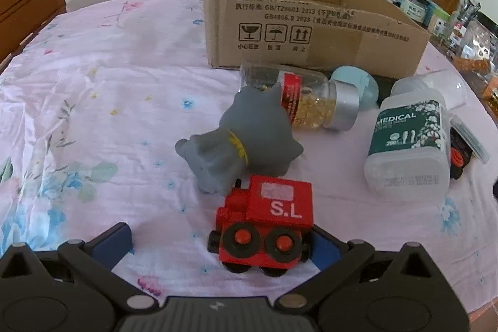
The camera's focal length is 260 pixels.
Q1. What's the red toy train's width in metres?
A1. 0.050 m

Q2. What's the depth to the cardboard box near <265, 12> in metres?
A2. 0.192 m

Q3. Distance from the cardboard box near <265, 12> to the grey soft toy near <253, 140> in metres?
A3. 0.129 m

Q4. Find the real distance, not the image one, between the red toy train near <263, 223> and the white medical bottle near <408, 160>. Report lengths in metres.
A4. 0.100 m

